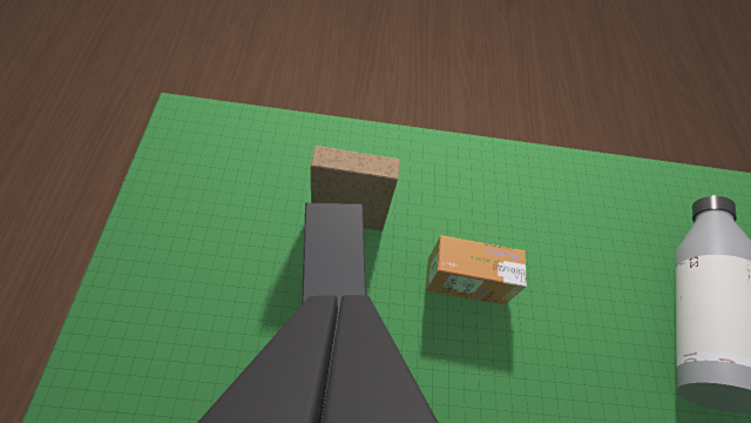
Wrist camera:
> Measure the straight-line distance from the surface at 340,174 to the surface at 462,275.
Approximately 11 centimetres
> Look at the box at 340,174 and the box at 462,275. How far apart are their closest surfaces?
Approximately 4 centimetres
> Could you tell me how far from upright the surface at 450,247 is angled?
Approximately 90°
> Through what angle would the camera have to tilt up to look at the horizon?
Approximately 60°
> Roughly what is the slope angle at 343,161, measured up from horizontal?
Approximately 0°
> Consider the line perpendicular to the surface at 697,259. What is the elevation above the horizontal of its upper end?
Approximately 25°
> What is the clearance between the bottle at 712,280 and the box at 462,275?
Approximately 12 centimetres
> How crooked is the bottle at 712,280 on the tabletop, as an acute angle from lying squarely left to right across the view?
Approximately 71°
